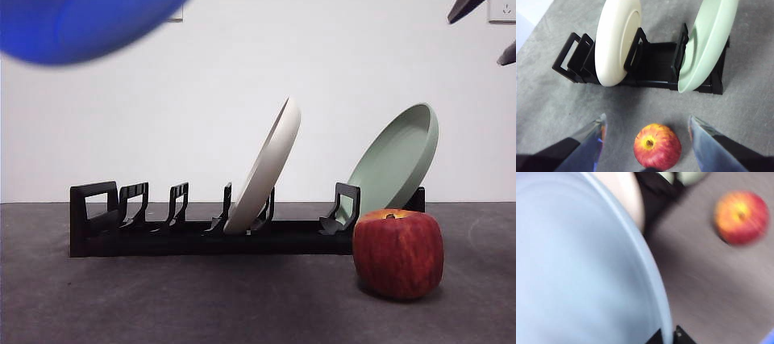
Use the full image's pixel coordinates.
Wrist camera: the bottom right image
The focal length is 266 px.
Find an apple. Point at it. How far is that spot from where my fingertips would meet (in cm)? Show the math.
Where the fingertips would meet: pixel (670, 334), depth: about 13.3 cm
Apple: pixel (742, 218), depth: about 36.3 cm
Ahead = object depth - fingertip depth = 36.3 - 13.3 = 23.0 cm
Right of the fingertips: about 9.7 cm
Down from the fingertips: about -11.3 cm
Total distance = sqrt(ahead^2 + right^2 + down^2) = sqrt(23.0^2 + 9.7^2 + (-11.3)^2) = 27.4 cm
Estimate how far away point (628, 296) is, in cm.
14.8
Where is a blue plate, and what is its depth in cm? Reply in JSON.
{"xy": [561, 275], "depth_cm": 17.2}
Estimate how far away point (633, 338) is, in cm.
15.4
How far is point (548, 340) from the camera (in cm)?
19.3
